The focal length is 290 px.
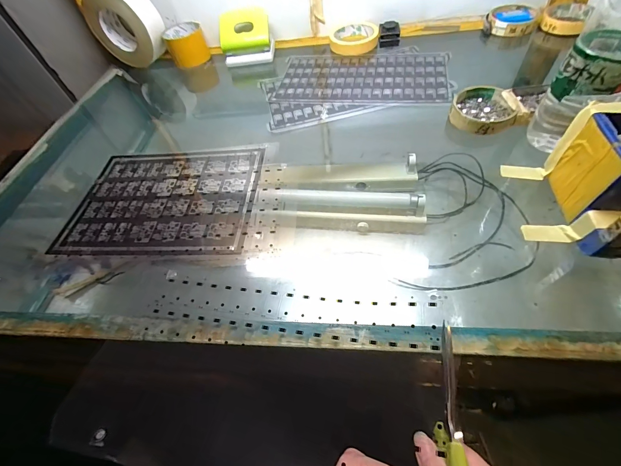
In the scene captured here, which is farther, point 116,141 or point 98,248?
point 116,141

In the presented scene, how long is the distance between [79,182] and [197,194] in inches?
17.84

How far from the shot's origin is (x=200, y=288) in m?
0.306

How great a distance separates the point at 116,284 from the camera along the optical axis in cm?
53.0

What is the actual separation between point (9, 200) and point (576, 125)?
756mm

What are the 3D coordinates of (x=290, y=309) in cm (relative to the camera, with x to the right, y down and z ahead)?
(-2.0, 7.5, 28.1)

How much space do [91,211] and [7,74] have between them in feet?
3.144

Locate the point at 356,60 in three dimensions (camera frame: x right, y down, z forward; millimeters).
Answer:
(88, -331, 555)

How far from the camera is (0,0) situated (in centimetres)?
66.8

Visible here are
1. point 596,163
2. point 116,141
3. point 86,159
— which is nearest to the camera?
point 596,163

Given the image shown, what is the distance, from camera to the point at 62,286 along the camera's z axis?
53.0 cm

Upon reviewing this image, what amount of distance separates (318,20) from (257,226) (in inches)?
20.47

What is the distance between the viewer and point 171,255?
33.3 centimetres

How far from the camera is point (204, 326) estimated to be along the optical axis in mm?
283

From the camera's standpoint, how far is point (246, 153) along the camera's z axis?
0.427 metres

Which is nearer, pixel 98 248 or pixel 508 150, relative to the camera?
pixel 98 248

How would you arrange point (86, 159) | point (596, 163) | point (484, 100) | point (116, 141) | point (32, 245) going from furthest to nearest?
point (116, 141)
point (86, 159)
point (32, 245)
point (484, 100)
point (596, 163)

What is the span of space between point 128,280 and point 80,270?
0.088 meters

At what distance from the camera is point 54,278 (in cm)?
53.1

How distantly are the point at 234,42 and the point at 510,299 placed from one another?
67.8 centimetres

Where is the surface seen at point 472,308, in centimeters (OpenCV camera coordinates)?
(23.9, 11.1, 42.6)

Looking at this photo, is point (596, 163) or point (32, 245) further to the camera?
point (32, 245)

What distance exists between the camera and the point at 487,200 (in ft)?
1.762
